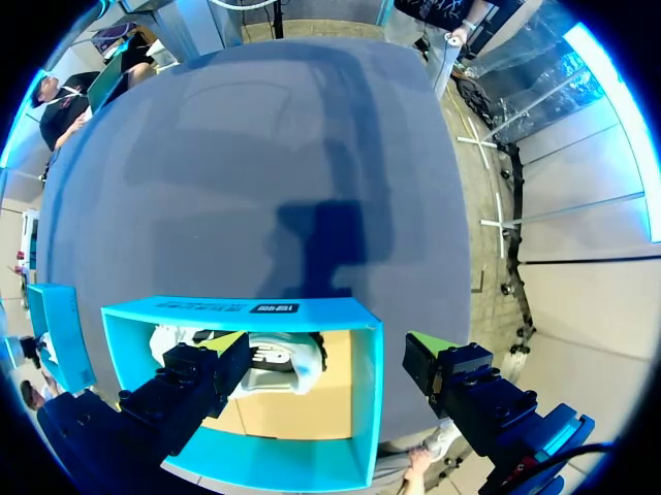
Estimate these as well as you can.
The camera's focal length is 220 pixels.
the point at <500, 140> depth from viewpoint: 117.2 centimetres.
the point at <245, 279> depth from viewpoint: 32.5 centimetres.
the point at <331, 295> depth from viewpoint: 33.2 centimetres.
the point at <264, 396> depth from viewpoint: 30.9 centimetres.
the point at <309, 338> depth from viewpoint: 25.8 centimetres.
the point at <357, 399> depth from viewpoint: 27.8 centimetres.
